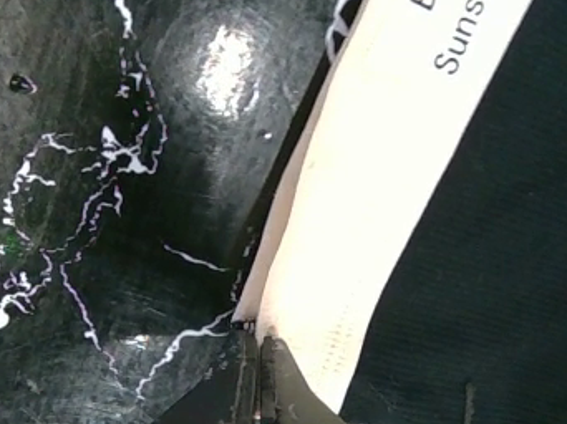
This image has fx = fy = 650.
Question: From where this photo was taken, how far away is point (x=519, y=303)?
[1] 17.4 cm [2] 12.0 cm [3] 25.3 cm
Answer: 1

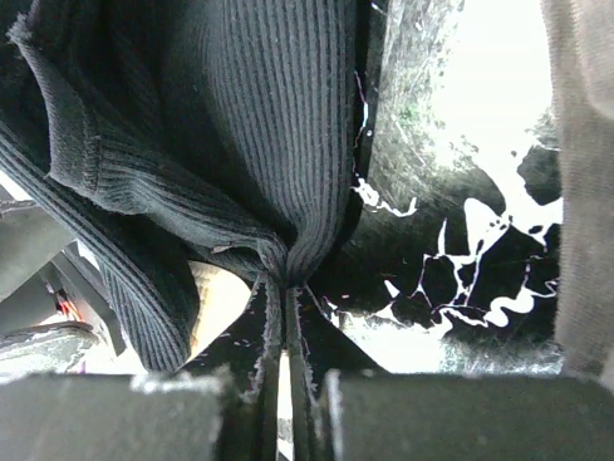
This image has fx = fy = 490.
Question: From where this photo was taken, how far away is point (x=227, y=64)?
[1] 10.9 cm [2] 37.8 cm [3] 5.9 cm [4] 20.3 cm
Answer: 1

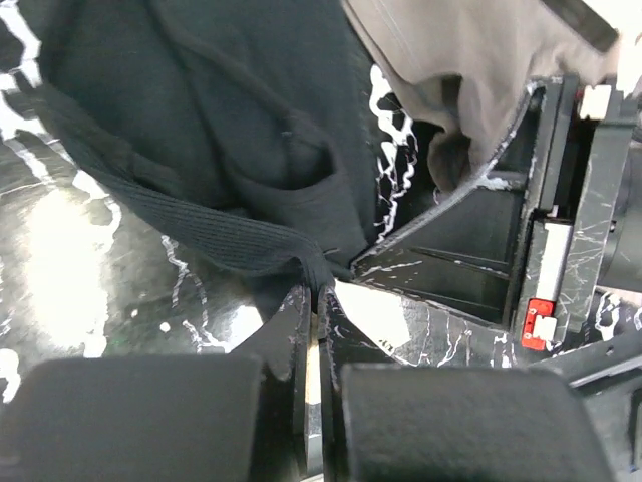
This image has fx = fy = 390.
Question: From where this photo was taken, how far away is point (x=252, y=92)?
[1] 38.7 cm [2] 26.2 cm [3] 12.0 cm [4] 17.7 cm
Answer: 4

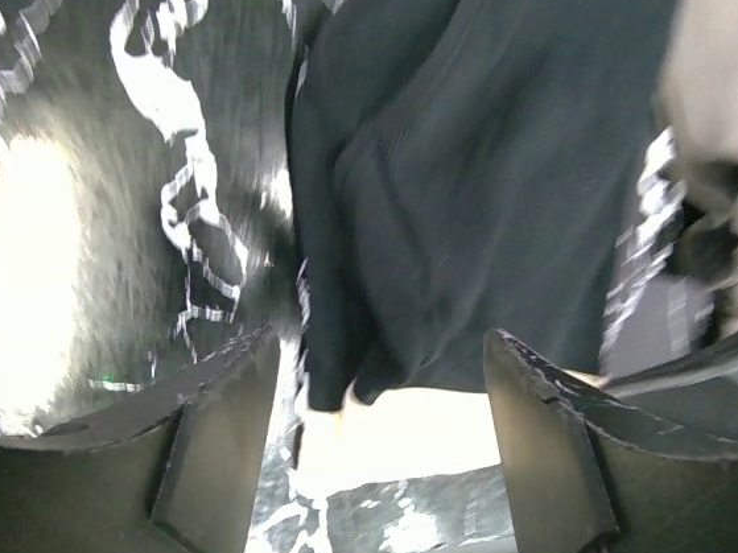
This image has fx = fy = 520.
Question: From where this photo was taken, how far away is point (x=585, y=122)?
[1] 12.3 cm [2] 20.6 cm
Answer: 2

